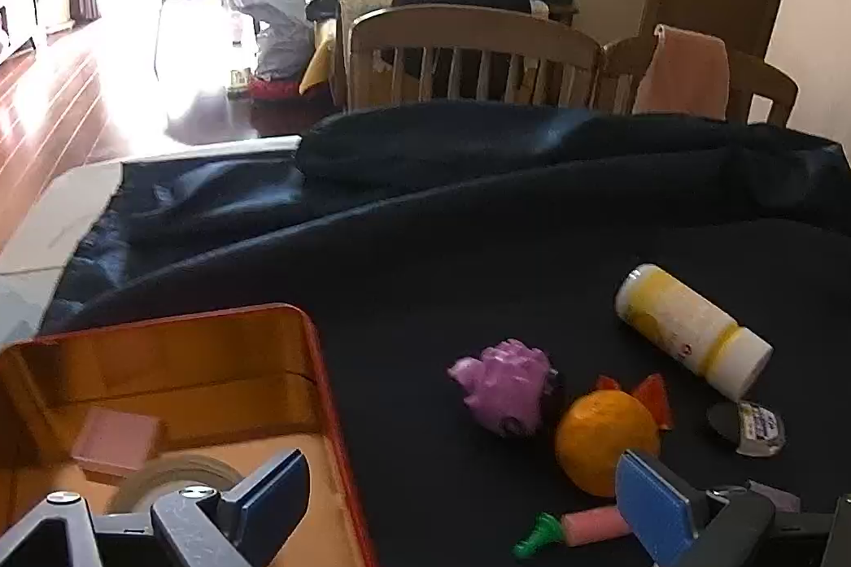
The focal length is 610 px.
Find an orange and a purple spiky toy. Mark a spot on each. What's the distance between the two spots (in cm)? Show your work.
Orange: pixel (603, 425), depth ≈ 29.5 cm
Purple spiky toy: pixel (508, 385), depth ≈ 31.8 cm
Offset across the image ≈ 4.9 cm
Depth offset = 31.8 − 29.5 = 2.3 cm
Straight-line distance = √(offset across the image² + depth offset²) = √(4.9² + 2.3²) = 5.4 cm
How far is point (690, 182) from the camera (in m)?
0.516
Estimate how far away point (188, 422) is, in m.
0.323
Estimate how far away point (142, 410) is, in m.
0.322
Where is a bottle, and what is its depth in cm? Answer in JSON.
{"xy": [698, 333], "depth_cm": 37.2}
